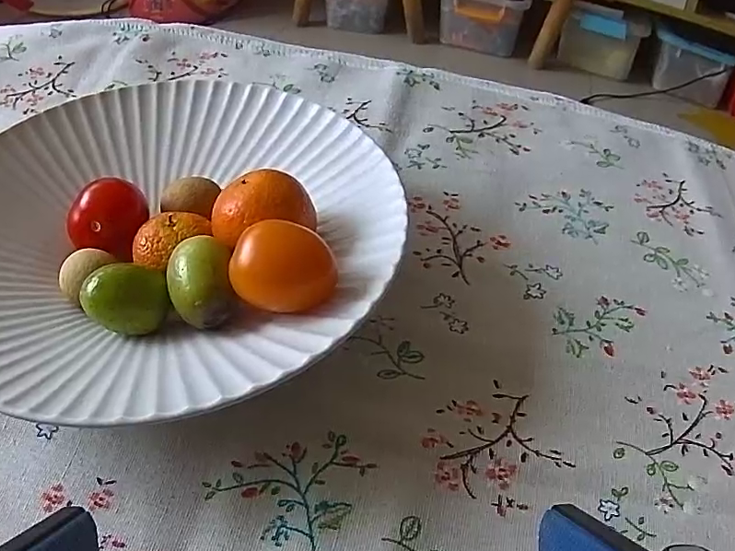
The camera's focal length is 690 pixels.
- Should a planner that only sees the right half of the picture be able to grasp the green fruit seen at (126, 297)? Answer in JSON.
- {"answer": "no"}
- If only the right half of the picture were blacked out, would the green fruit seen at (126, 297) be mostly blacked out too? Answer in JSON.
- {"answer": "no"}
